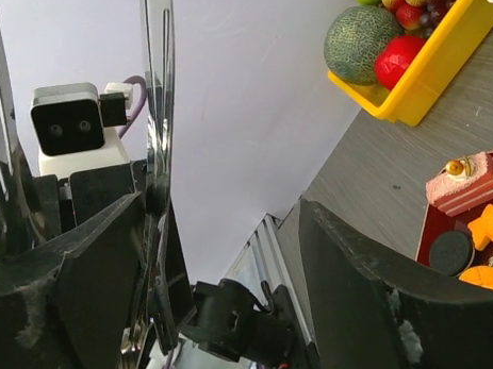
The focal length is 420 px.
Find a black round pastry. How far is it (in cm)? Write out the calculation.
Location: (452, 252)
Endpoints: (434, 243), (471, 262)
Apparent span = sqrt((471 - 434)**2 + (262 - 243)**2) = 42 px
Real span ~ 3.9 cm
Depth = focal length * real span / apparent span = 420 * 3.9 / 42 = 39.0 cm
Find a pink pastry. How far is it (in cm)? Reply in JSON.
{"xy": [458, 194], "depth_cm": 38.2}
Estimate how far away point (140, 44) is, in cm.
70.7
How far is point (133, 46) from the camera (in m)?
0.708
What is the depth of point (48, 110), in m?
0.259
